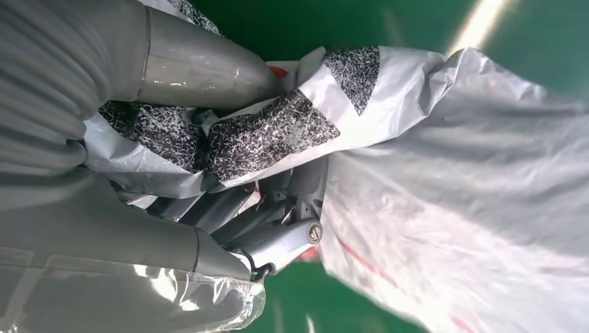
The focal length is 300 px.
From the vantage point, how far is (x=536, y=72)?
174 mm
